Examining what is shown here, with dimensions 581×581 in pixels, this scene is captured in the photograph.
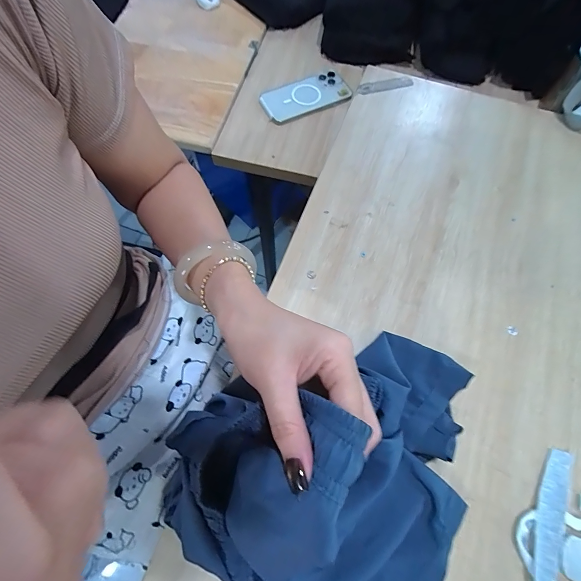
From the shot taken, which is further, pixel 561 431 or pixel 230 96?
pixel 230 96

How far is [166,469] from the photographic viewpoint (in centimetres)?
38.8

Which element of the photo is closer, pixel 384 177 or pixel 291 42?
pixel 384 177

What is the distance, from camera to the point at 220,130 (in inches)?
22.74

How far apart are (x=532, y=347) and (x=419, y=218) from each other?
21.4 centimetres

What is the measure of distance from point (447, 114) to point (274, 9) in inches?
17.00

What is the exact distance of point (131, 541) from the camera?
0.378 m

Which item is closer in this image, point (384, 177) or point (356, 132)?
point (384, 177)

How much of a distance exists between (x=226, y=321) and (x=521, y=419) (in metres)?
0.360

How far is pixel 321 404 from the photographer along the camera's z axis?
187 mm

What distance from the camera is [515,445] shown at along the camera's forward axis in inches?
14.44

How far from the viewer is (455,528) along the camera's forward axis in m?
0.325

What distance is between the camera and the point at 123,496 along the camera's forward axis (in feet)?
1.224

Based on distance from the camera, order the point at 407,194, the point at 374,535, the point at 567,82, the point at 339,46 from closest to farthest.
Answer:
the point at 374,535 < the point at 407,194 < the point at 567,82 < the point at 339,46

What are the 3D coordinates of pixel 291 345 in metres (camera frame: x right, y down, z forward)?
(0.001, 0.033, 0.199)

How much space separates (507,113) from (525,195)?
0.157 m

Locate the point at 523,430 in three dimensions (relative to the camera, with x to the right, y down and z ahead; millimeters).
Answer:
(258, 155, 372)

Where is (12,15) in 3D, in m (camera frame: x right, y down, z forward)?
(-0.137, -0.136, 0.166)

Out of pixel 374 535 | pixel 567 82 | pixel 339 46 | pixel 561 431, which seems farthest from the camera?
pixel 339 46

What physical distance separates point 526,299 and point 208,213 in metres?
0.410

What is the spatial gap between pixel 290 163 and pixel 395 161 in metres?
0.168

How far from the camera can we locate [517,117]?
1.781 feet

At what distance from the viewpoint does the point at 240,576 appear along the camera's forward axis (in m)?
0.257
